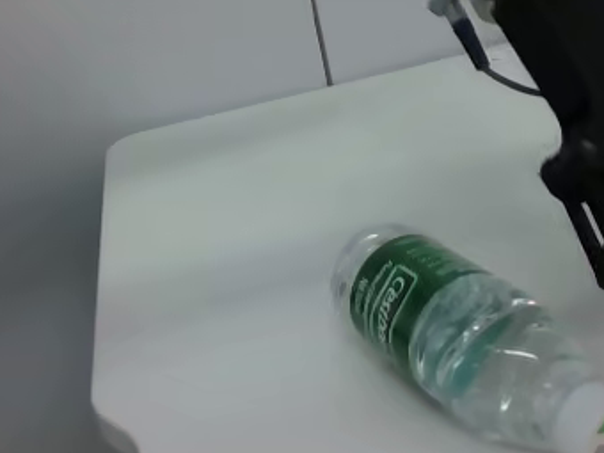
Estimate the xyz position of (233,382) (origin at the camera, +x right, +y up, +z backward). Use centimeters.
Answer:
(-3.4, -7.8, -54.7)

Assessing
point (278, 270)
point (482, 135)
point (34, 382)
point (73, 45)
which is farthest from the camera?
point (34, 382)

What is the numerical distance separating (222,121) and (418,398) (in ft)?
1.469

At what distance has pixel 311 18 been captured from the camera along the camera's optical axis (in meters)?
0.900

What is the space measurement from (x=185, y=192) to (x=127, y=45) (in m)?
0.172

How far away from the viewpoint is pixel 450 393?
0.456 m

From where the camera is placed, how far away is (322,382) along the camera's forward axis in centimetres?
53.1

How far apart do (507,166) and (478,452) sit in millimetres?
292

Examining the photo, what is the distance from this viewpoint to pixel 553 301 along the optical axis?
554mm

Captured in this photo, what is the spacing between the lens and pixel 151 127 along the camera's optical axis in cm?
91.7

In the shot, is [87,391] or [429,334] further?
[87,391]

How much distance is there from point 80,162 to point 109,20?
0.127 meters

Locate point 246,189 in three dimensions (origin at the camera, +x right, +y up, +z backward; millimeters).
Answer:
(-40, 26, -761)

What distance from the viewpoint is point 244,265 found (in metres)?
0.658

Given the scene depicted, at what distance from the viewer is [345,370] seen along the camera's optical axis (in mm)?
536

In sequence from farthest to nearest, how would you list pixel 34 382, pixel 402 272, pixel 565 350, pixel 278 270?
1. pixel 34 382
2. pixel 278 270
3. pixel 402 272
4. pixel 565 350

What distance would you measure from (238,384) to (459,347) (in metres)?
0.139

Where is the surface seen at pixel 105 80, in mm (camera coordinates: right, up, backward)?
(-162, 121, -892)

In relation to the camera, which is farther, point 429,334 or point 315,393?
point 315,393

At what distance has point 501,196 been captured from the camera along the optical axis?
2.208 feet

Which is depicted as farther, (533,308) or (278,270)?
(278,270)

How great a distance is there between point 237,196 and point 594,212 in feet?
1.237

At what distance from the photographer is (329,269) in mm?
632
